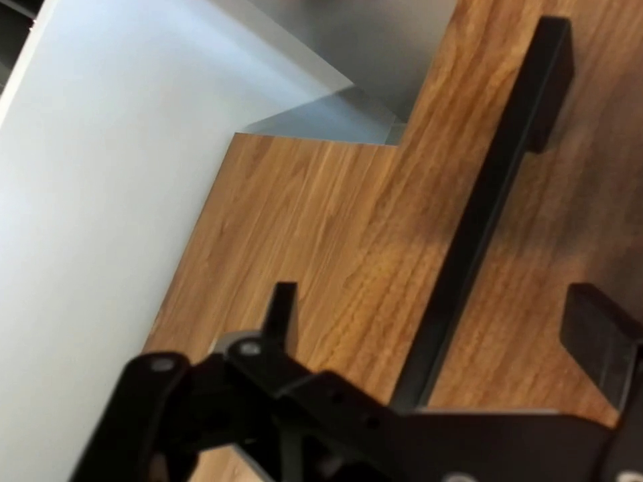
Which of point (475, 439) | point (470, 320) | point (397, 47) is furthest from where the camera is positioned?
point (397, 47)

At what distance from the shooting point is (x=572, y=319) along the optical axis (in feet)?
0.49

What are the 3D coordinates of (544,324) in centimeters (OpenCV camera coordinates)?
(16.7, 6.3, 36.4)

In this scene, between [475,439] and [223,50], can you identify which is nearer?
[475,439]

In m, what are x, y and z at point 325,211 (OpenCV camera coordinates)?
(0.006, -0.035, 0.593)

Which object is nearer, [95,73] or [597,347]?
[597,347]

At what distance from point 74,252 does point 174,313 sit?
178 mm

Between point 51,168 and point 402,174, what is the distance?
52.5 centimetres

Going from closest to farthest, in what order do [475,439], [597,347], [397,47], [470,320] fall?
[475,439], [597,347], [470,320], [397,47]

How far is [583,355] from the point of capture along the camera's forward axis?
0.14m

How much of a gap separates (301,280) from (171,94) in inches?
16.04

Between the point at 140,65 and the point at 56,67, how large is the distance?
0.372 feet

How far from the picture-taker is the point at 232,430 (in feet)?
0.38

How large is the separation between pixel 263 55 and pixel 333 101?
0.543ft

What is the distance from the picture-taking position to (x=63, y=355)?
31.27 inches

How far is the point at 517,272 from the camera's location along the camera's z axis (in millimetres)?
392

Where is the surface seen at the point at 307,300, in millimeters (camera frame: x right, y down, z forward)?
(-16, 69, 568)

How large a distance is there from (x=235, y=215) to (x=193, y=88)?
0.746ft

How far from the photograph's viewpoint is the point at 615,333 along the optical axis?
12.6cm

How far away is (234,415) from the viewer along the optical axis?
0.381 ft

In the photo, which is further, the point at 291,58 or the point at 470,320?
the point at 291,58

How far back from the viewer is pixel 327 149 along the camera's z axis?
631 millimetres

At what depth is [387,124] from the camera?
103.6 centimetres
